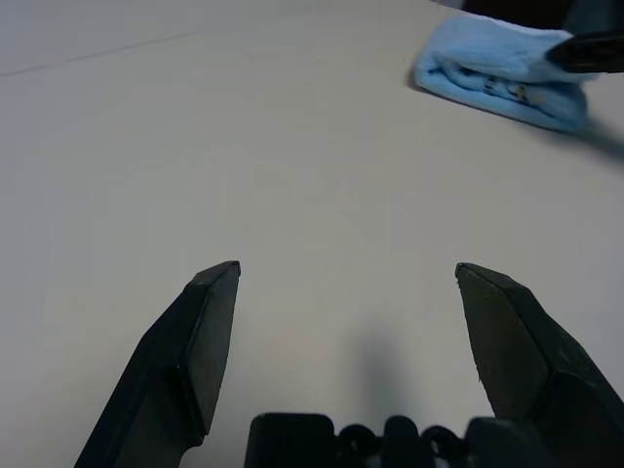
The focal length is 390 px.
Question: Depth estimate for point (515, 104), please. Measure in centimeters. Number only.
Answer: 36.3

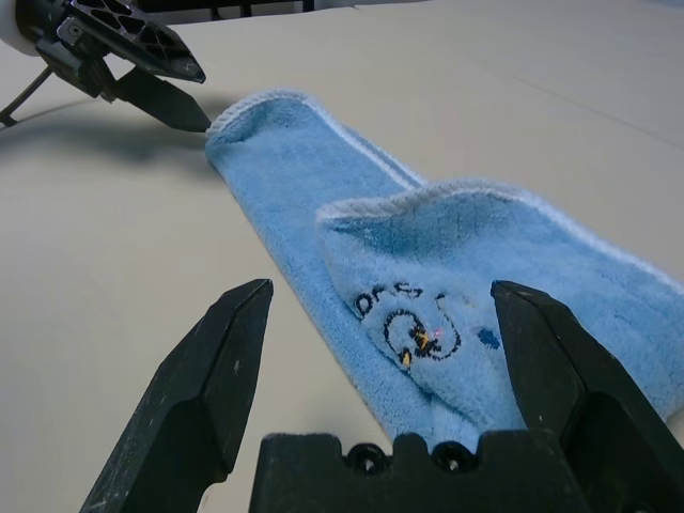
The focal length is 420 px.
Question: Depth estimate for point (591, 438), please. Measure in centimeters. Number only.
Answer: 7.6

